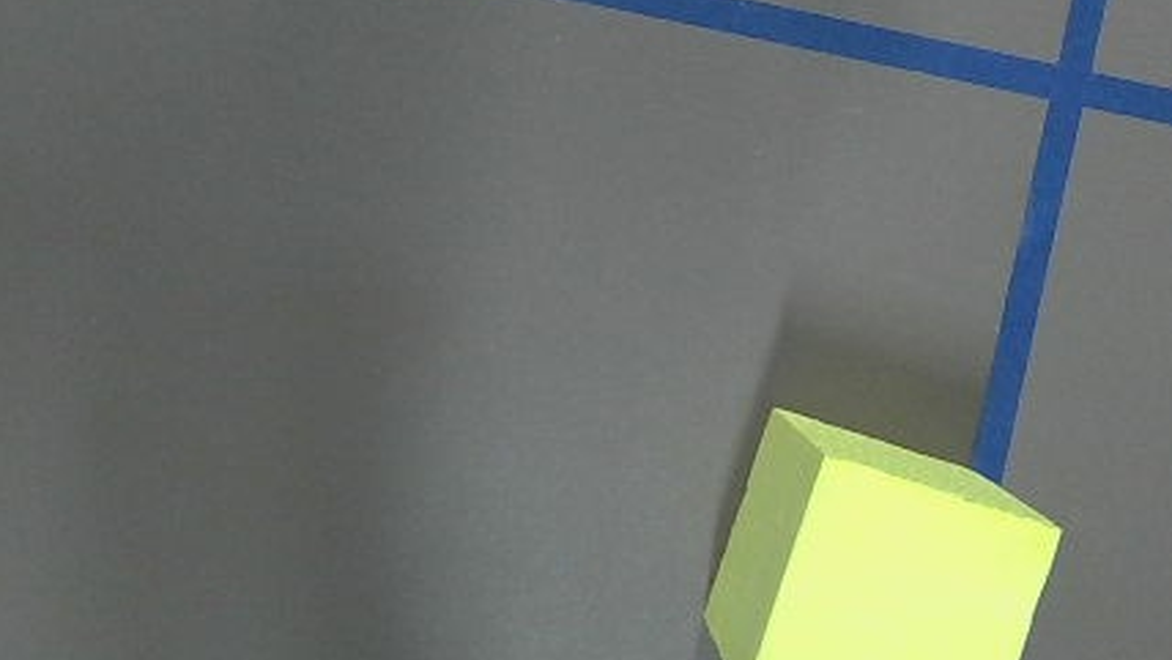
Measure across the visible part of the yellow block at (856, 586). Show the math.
Real span ≈ 7.6 cm
Opposite edges: (730, 544), (1023, 642)
Span in pixels = √((1023 − 730)² + (642 − 544)²) = 309 px
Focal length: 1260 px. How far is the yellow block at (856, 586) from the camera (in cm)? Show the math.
Depth = focal length × real span ÷ span in pixels = 1260 × 7.6 ÷ 309 = 31.0 cm
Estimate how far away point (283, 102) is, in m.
0.34
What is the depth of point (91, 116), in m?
0.34
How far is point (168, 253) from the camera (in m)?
0.34
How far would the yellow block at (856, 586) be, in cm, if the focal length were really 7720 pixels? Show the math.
Depth = focal length × real span ÷ span in pixels = 7720 × 7.6 ÷ 309 = 189.9 cm
